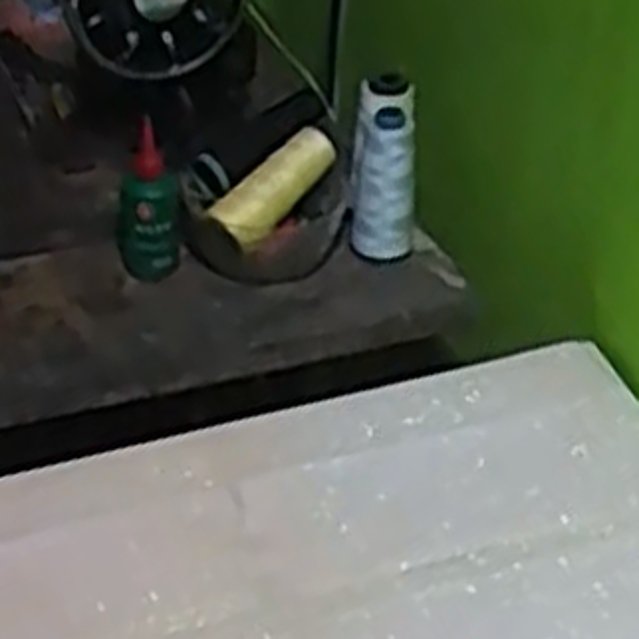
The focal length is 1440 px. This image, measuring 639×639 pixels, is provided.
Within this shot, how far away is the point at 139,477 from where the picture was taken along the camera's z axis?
0.881 meters

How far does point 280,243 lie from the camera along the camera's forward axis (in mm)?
1076

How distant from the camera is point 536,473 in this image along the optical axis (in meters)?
0.896

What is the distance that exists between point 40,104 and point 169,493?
503mm

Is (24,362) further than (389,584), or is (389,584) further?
(24,362)

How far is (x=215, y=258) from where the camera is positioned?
3.545 feet

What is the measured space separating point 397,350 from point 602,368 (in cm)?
14.5

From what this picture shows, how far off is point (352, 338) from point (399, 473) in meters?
0.165

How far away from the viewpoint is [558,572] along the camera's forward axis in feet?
2.739

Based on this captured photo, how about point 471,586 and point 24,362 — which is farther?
point 24,362

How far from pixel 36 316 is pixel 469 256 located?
326 millimetres

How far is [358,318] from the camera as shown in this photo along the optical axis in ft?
3.512

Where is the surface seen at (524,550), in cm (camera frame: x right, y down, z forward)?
(12.0, 13.5, 84.8)

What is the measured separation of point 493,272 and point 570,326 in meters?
0.082

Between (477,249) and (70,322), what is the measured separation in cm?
30.9

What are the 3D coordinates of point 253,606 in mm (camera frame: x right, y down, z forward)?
(-37, 161, 804)

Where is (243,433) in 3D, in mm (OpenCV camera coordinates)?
(-49, 73, 915)

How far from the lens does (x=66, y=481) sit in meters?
0.872

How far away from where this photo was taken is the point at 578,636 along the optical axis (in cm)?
79.5

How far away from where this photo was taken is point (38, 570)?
82.4 cm
